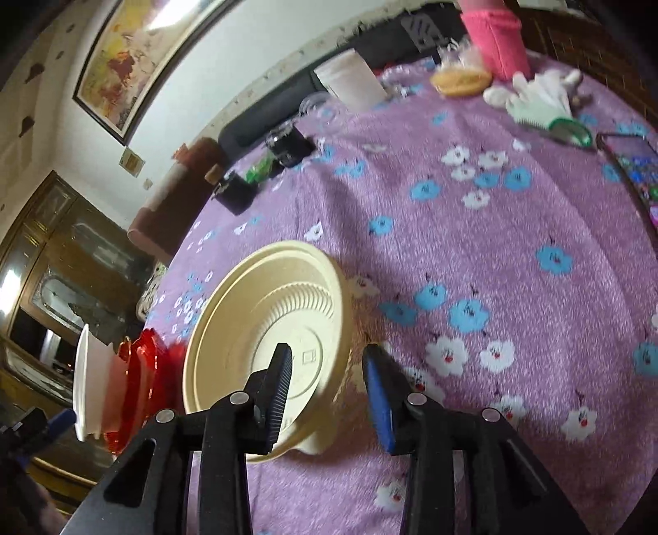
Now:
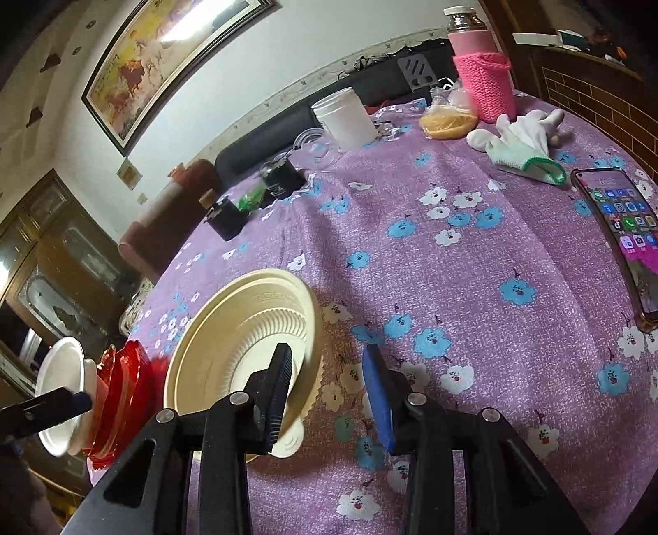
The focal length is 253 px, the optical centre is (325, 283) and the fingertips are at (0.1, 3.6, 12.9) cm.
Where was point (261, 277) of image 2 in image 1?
[276, 251]
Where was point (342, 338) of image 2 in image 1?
[369, 313]
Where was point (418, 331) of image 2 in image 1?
[454, 303]
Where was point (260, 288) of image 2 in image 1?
[277, 263]
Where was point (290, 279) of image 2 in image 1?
[308, 251]
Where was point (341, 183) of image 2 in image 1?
[355, 146]
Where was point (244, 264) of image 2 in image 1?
[257, 238]
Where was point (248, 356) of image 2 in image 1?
[269, 336]
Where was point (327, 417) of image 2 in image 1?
[358, 400]
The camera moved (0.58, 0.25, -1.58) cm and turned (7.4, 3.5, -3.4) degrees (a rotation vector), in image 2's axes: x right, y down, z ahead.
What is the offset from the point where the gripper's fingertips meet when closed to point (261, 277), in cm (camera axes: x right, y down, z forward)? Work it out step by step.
Same point in image 1: (276, 251)
Lens distortion: small
With the camera's turn undone = (276, 251) rotated by (-7.4, -3.5, 3.4) degrees = (261, 280)
Shift in y = 280 − 277 = 3 px, too small to triangulate
Depth by eye ≈ 19.0 cm
Right of the camera = (x − centre x) × depth ÷ focal length = (261 − 325) × 19.0 ÷ 253 = -4.8 cm
Down from the camera = (y − centre y) × depth ÷ focal length = (277 − 283) × 19.0 ÷ 253 = -0.5 cm
Offset = (right, down, depth) − fingertips = (-4.8, -0.5, 19.0) − (0.1, 3.6, 12.9) = (-4.9, -4.1, 6.1) cm
Between the fingers? no
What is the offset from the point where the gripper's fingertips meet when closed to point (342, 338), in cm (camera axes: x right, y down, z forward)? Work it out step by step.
Same point in image 1: (369, 313)
Lens distortion: small
With the camera's turn undone = (369, 313) rotated by (-7.4, -3.5, 3.4) degrees = (351, 349)
Shift in y = 349 − 338 = 11 px
Pixels from centre = 349 − 283 = 66 px
Depth = (focal length × move down − pixels from centre × move ahead) ÷ shift = (253 × 0.25 − 66 × (-1.58)) ÷ 11 = (63.25 − (-104.28)) ÷ 11 = 167.53 ÷ 11 = 15.2 cm
Right of the camera = (x − centre x) × depth ÷ focal length = (342 − 325) × 15.2 ÷ 253 = 1.0 cm
Down from the camera = (y − centre y) × depth ÷ focal length = (338 − 283) × 15.2 ÷ 253 = 3.3 cm
Offset = (right, down, depth) − fingertips = (1.0, 3.3, 15.2) − (0.1, 3.6, 12.9) = (0.9, -0.3, 2.3) cm
Between the fingers? no
